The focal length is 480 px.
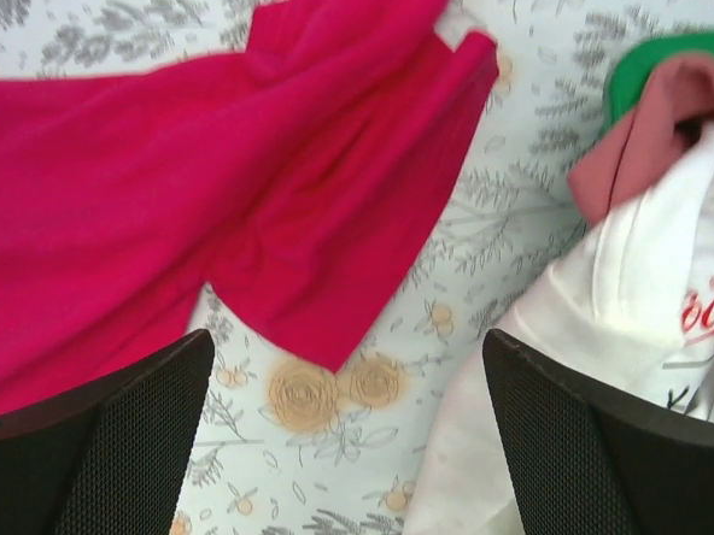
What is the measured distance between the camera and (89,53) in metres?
0.281

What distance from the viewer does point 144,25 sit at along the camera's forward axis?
0.903 feet

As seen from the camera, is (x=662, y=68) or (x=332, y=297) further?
(x=332, y=297)

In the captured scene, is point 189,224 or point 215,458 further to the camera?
point 215,458

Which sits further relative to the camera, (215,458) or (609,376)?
(215,458)

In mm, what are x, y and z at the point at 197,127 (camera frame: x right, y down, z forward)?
(-78, -69, 232)

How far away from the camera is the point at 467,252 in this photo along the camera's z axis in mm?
249

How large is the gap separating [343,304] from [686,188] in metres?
0.159

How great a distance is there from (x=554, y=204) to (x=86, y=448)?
22.8 centimetres

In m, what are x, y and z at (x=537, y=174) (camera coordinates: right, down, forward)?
(0.092, -0.047, 0.243)

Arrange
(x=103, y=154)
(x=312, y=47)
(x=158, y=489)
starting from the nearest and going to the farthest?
(x=158, y=489), (x=312, y=47), (x=103, y=154)

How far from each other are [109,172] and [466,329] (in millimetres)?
213

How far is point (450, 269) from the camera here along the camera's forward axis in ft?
0.820

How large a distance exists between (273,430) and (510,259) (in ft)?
0.529

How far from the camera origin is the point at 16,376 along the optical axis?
0.268m

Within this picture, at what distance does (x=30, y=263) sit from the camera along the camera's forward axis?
27.1 centimetres

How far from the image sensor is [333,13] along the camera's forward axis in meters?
0.240

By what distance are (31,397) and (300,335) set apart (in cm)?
17.0

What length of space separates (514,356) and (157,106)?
231 mm

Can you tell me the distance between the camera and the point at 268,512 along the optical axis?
26.8 centimetres

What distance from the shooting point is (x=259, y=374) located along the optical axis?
26.7cm

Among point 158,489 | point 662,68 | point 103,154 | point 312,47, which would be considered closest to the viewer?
point 158,489

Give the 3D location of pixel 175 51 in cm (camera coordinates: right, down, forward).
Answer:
(-10.4, -12.4, 27.3)
